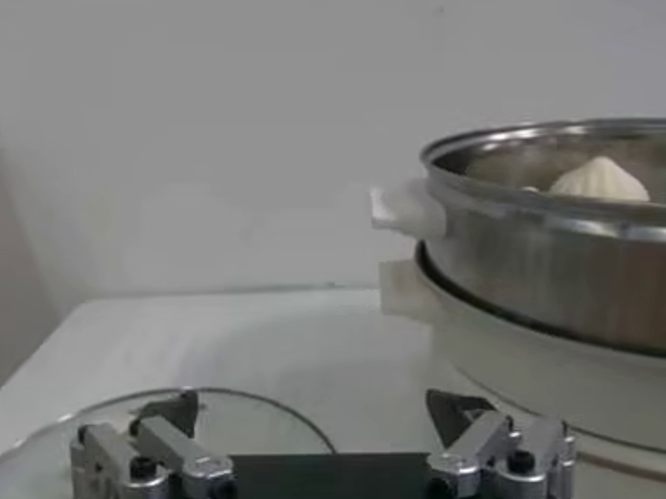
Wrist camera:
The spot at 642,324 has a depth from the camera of 276 mm.
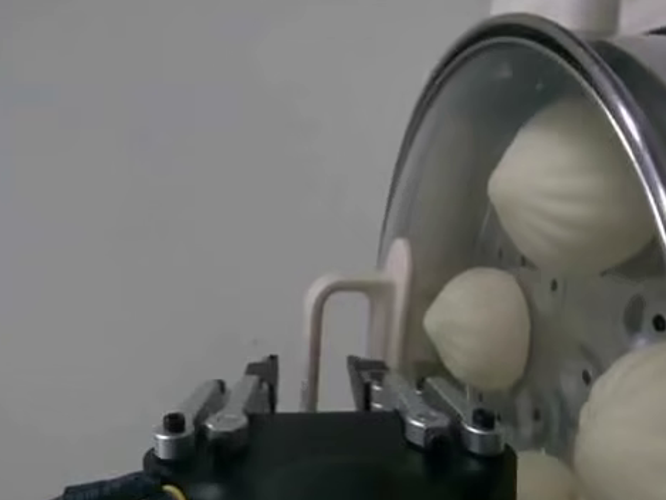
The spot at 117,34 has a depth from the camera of 476 mm.
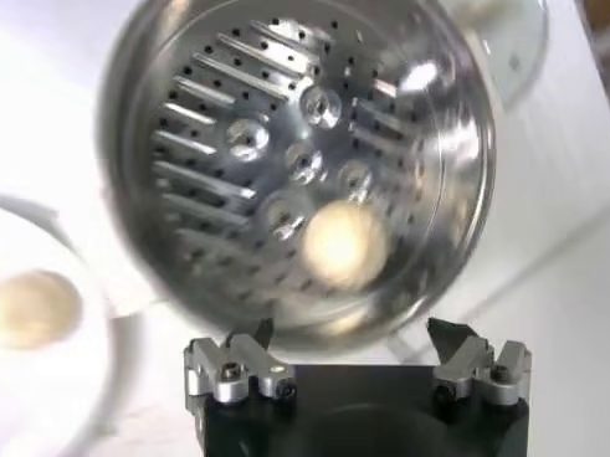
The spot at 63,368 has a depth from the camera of 454 mm.
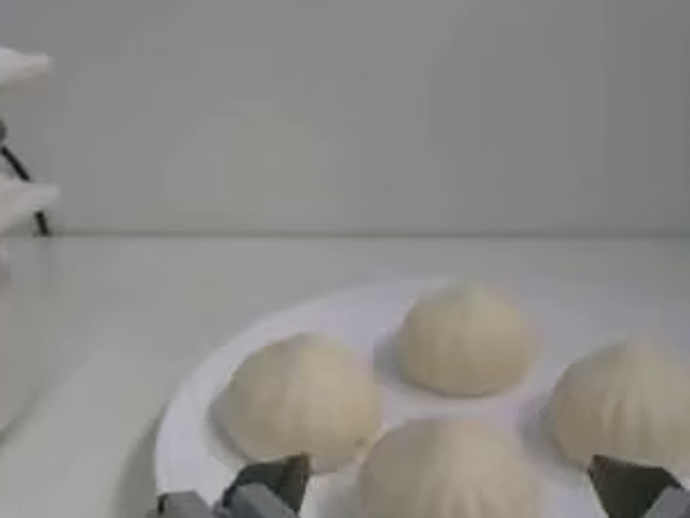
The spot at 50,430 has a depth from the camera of 409 mm.
